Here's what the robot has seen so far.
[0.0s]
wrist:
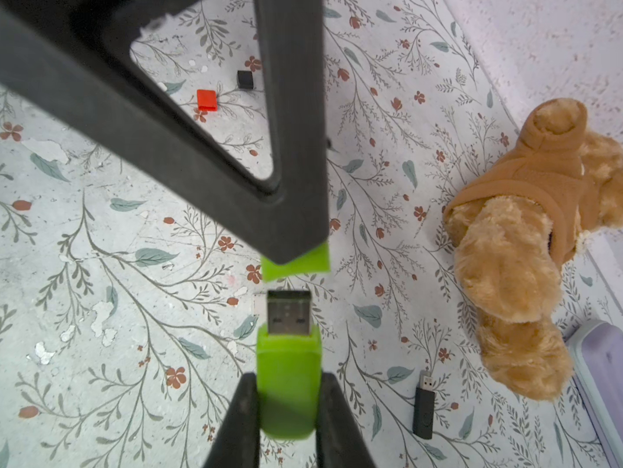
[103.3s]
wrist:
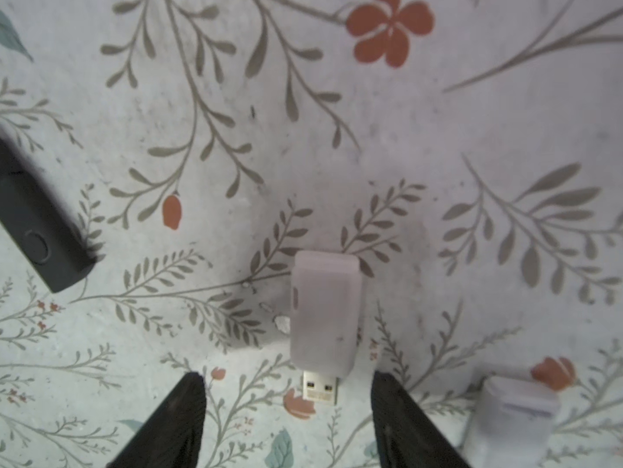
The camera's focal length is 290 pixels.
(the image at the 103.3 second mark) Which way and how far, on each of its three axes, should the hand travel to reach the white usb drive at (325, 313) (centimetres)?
1.1 centimeters to the right, 2.6 centimeters up and 0.5 centimeters forward in the hand's frame.
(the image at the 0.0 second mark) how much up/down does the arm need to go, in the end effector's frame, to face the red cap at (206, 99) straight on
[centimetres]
It's 6.5 centimeters up.
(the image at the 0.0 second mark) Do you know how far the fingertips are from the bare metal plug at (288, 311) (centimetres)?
Looks like 3.0 centimeters.
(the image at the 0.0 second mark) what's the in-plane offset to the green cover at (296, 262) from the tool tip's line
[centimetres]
0.1 centimeters to the right and 4.9 centimeters up, then it's aligned.
